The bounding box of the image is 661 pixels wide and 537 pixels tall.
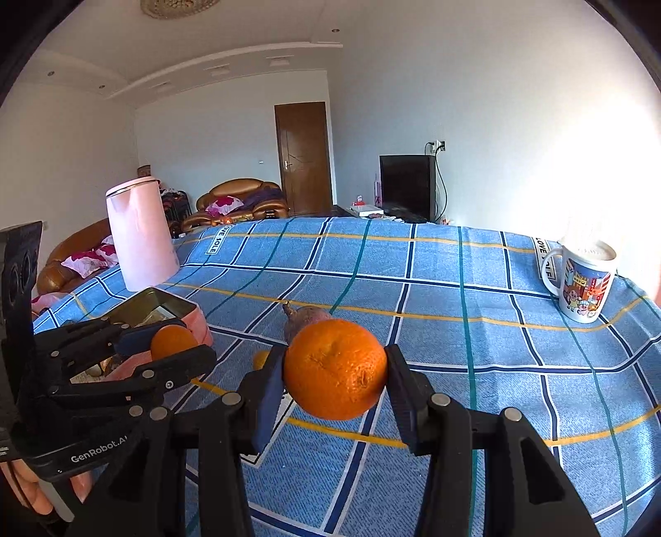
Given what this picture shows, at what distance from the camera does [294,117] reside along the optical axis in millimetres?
3622

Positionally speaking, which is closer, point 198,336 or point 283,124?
point 198,336

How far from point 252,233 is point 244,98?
14.005 feet

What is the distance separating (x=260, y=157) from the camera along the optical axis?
3764 mm

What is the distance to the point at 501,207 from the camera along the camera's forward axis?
1.062 metres

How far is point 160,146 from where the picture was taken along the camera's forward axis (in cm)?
310.2

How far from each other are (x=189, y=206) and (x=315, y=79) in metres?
3.111

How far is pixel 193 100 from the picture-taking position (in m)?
2.930

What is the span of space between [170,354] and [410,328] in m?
0.223

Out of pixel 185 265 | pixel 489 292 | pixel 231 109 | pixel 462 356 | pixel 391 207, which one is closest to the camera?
pixel 462 356

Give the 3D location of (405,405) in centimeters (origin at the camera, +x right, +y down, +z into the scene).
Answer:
(2.4, 4.0, 7.6)

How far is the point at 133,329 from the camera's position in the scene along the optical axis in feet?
0.431

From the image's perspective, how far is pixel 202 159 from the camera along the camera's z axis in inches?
136.31

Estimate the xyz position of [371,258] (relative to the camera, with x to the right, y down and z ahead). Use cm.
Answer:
(5.7, -4.0, 38.3)

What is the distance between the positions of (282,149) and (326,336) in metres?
4.479

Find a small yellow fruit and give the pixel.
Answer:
[261, 358]

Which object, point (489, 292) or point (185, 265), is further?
point (185, 265)

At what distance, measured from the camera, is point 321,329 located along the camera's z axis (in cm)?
10.9
